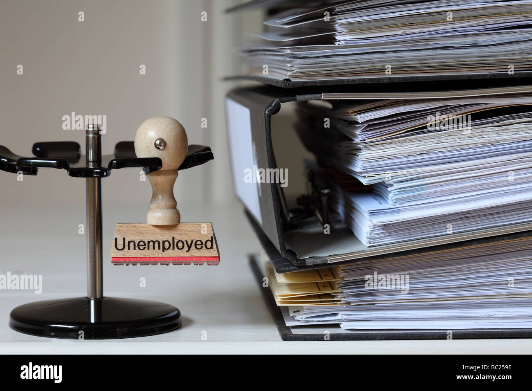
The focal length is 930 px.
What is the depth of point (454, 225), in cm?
54.7
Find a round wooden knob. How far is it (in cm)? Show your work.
Location: (172, 158)
Edge pixels: (161, 116), (164, 225)
Apparent span = sqrt((164 - 161)^2 + (225 - 116)^2) = 109 px
True span ≈ 6.3 cm
Distance from the camera = focal length * true span / apparent span = 930 * 6.3 / 109 = 53.8 cm
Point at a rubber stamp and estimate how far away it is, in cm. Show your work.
Location: (164, 207)
Edge pixels: (161, 117), (166, 264)
Apparent span = sqrt((166 - 161)^2 + (264 - 117)^2) = 147 px
True span ≈ 8.5 cm
Distance from the camera = focal length * true span / apparent span = 930 * 8.5 / 147 = 53.8 cm
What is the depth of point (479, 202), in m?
0.542
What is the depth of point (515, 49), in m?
0.547
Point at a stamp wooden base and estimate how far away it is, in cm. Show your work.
Location: (165, 244)
Edge pixels: (111, 245), (217, 244)
Apparent span = sqrt((217 - 111)^2 + (245 - 244)^2) = 106 px
True span ≈ 6.1 cm
Distance from the camera = focal length * true span / apparent span = 930 * 6.1 / 106 = 53.5 cm
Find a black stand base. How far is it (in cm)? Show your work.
Location: (95, 318)
Edge pixels: (9, 320), (180, 318)
Apparent span = sqrt((180 - 9)^2 + (320 - 318)^2) = 171 px
True span ≈ 10.1 cm
Distance from the camera = focal length * true span / apparent span = 930 * 10.1 / 171 = 54.9 cm
